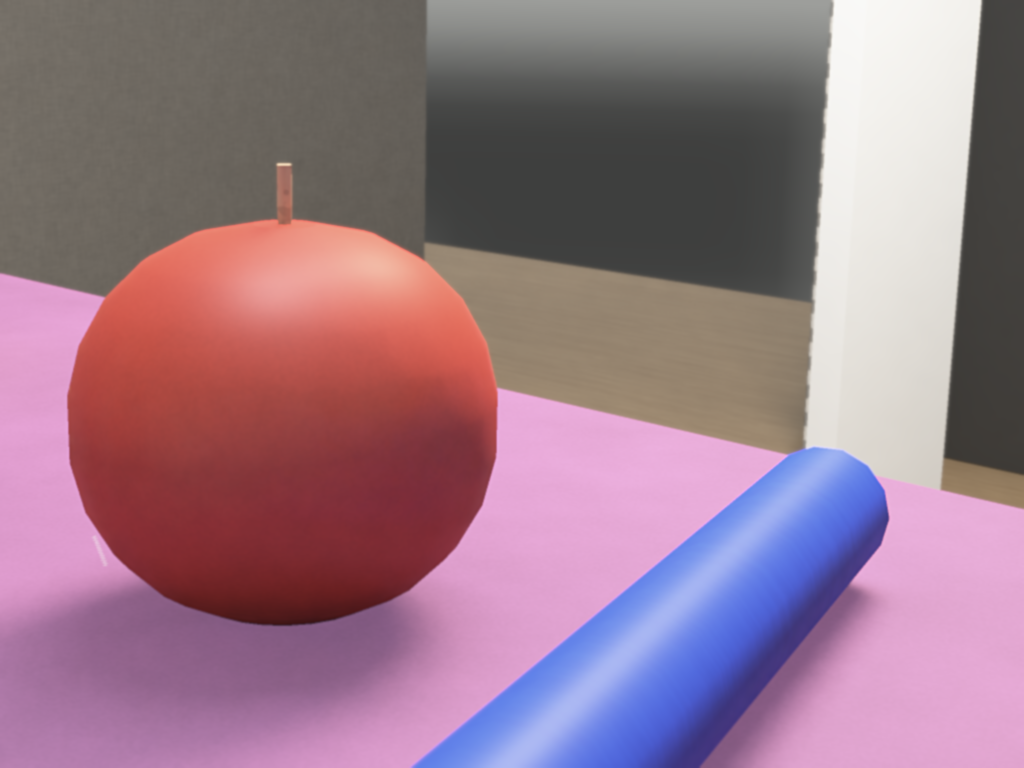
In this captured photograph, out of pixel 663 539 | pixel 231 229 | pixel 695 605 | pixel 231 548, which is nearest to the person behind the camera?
pixel 695 605

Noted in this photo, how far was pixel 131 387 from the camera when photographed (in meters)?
0.256

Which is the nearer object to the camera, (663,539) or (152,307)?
(152,307)

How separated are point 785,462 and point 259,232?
0.352 ft

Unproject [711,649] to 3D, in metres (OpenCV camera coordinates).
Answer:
(0.027, 0.036, 0.223)

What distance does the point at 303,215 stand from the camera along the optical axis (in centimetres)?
502.4

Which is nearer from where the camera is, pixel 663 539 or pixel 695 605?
pixel 695 605

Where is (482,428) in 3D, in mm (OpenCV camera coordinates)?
(-5, 7, 273)

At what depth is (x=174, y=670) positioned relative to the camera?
0.869ft

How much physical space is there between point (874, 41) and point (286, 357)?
1.291m

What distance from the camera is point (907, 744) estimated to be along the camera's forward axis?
244 mm

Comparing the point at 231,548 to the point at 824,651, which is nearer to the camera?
the point at 231,548

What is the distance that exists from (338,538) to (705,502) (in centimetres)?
12.7

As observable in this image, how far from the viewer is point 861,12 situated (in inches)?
56.68

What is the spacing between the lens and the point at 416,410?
0.259 metres

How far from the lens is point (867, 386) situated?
1.548 meters

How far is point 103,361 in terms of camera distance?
0.860 ft

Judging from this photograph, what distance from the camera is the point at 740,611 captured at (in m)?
0.236

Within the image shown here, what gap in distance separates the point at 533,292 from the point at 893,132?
4.014 metres

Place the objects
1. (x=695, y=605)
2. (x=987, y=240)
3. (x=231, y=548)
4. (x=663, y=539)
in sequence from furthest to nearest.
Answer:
(x=987, y=240), (x=663, y=539), (x=231, y=548), (x=695, y=605)

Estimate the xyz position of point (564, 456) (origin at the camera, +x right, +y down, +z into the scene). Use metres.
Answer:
(0.013, 0.018, 0.398)

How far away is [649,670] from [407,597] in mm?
99

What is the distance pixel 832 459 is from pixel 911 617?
1.26 inches
